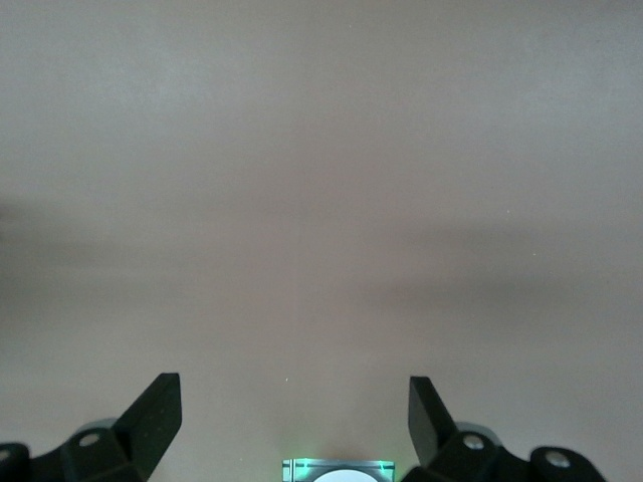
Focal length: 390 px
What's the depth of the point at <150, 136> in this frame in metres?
Depth: 0.525 meters.
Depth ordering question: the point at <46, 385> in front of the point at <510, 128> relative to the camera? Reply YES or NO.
NO.
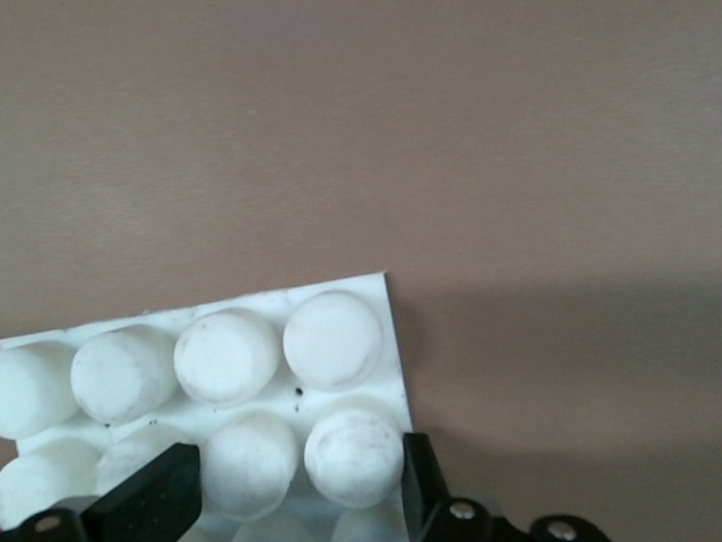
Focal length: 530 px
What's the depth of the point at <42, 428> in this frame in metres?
Depth: 0.145 meters.
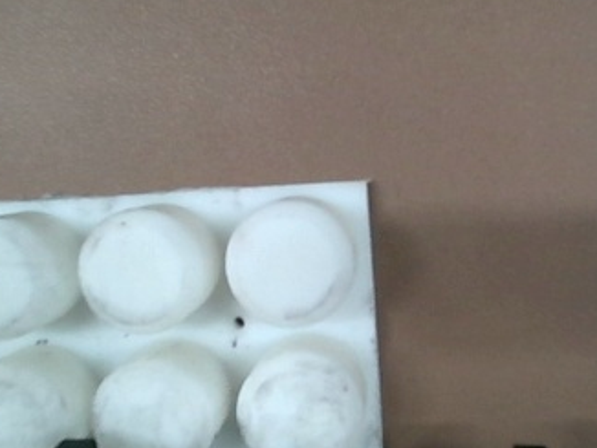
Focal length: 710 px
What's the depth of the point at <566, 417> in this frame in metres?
Depth: 0.160 meters.
